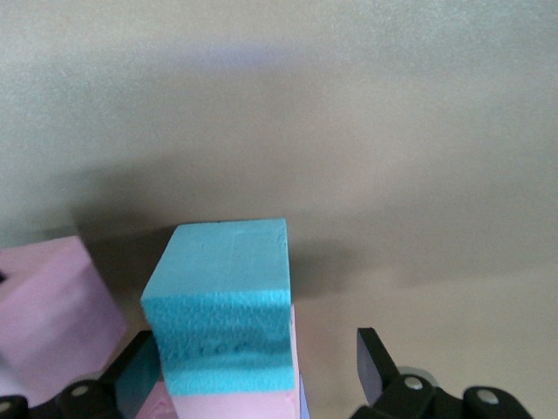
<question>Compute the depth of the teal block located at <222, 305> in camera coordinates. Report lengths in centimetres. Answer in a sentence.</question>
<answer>The teal block located at <222, 305> appears at a camera distance of 13.4 cm.</answer>
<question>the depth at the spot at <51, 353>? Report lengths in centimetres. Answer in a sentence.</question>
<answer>In camera coordinates, the spot at <51, 353> has a depth of 14.1 cm.</answer>
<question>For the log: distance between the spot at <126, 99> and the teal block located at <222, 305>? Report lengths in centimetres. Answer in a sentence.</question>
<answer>Going straight from the spot at <126, 99> to the teal block located at <222, 305> covers 10.7 cm.</answer>
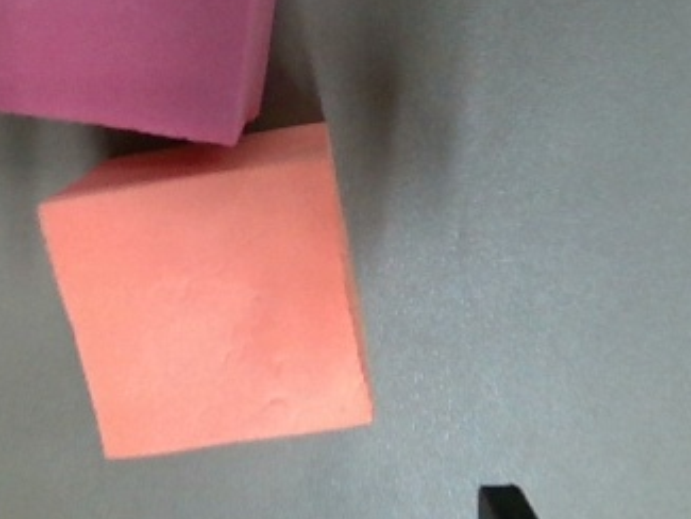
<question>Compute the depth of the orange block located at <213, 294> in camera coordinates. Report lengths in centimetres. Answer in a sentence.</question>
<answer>The orange block located at <213, 294> appears at a camera distance of 17.1 cm.</answer>
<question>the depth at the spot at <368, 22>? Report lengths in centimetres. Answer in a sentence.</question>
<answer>In camera coordinates, the spot at <368, 22> has a depth of 21.3 cm.</answer>
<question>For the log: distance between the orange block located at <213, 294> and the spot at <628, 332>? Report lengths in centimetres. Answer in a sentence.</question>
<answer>Going straight from the orange block located at <213, 294> to the spot at <628, 332> covers 12.8 cm.</answer>
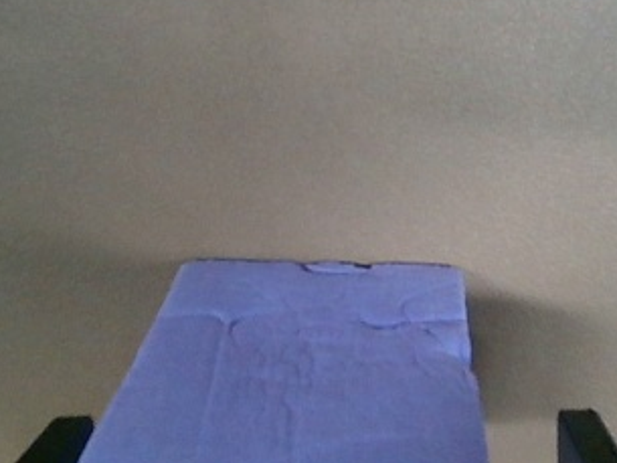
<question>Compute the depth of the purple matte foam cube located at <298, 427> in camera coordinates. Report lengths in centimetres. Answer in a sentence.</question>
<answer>The purple matte foam cube located at <298, 427> appears at a camera distance of 12.2 cm.</answer>
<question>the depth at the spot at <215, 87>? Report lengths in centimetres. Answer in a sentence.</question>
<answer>In camera coordinates, the spot at <215, 87> has a depth of 15.1 cm.</answer>
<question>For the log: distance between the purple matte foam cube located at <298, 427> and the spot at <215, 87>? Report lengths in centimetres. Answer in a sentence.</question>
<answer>Going straight from the purple matte foam cube located at <298, 427> to the spot at <215, 87> covers 6.6 cm.</answer>
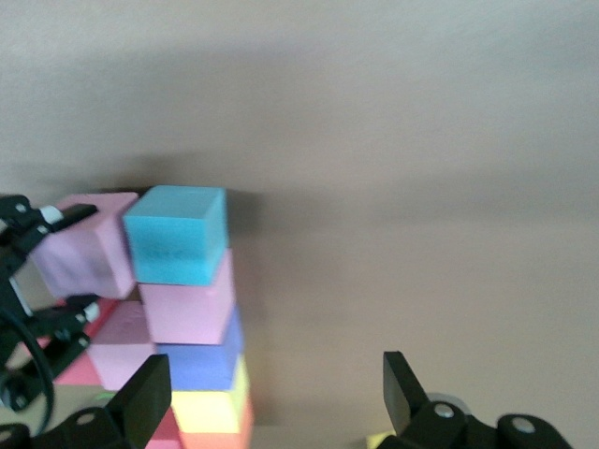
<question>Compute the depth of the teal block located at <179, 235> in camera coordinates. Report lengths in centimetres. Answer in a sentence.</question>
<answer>The teal block located at <179, 235> appears at a camera distance of 26.2 cm.</answer>
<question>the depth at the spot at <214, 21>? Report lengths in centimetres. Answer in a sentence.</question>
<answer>In camera coordinates, the spot at <214, 21> has a depth of 25.2 cm.</answer>
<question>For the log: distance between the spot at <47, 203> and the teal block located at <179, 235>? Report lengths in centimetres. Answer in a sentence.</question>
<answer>Going straight from the spot at <47, 203> to the teal block located at <179, 235> covers 15.8 cm.</answer>
